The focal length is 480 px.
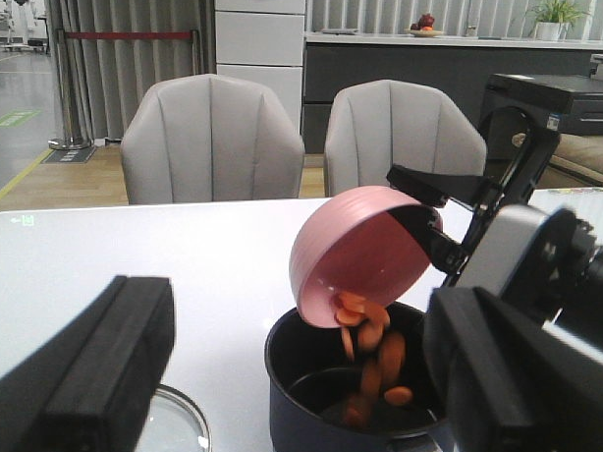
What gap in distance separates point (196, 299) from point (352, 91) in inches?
37.68

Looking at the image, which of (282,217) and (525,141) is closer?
(525,141)

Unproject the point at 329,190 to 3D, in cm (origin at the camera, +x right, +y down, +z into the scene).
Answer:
(7.8, -9.9, 132.9)

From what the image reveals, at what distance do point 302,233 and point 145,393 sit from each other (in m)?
0.269

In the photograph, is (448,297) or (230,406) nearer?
(448,297)

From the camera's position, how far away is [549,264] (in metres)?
0.256

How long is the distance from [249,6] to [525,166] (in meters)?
3.025

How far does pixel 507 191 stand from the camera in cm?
31.8

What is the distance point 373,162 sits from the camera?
4.671 feet

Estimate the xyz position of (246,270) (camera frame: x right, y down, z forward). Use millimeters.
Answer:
(-78, 64, 695)

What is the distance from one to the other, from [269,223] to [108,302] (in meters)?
0.743

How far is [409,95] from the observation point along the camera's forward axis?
1.425m

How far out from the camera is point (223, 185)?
1.397 meters

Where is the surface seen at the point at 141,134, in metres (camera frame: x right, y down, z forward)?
(-0.411, -0.237, 1.234)

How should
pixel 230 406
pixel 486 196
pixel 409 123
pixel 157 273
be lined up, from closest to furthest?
pixel 486 196 < pixel 230 406 < pixel 157 273 < pixel 409 123

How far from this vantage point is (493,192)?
0.320m

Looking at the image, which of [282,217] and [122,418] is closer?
[122,418]

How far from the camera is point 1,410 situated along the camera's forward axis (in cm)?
7.0

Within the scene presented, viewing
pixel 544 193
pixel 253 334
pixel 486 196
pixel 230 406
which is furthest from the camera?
pixel 544 193

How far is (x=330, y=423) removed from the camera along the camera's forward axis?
0.341 m

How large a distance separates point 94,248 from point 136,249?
0.061m

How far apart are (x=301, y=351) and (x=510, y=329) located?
410 millimetres

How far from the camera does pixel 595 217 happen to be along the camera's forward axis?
0.922 m
